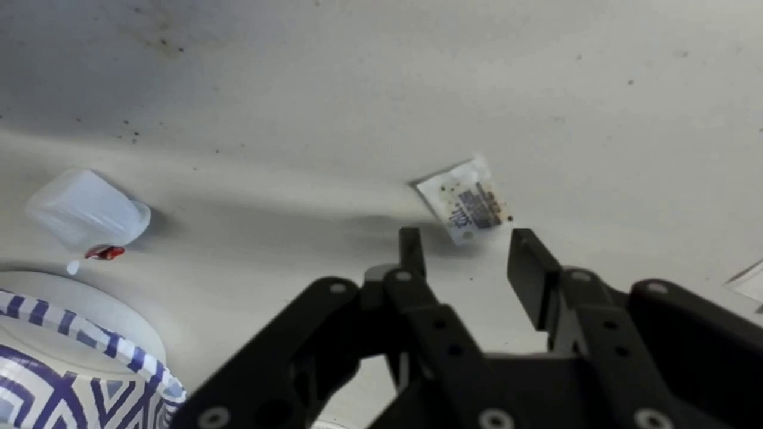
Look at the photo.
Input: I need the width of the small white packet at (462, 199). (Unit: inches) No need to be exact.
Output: about 1 inch
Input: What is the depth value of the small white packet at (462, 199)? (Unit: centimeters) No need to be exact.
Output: about 17 centimeters
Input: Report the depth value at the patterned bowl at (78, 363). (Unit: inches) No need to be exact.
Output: about 11 inches
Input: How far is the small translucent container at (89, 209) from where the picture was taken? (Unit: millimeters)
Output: about 167 millimeters
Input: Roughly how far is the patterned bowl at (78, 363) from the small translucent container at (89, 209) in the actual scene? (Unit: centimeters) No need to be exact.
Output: about 16 centimeters
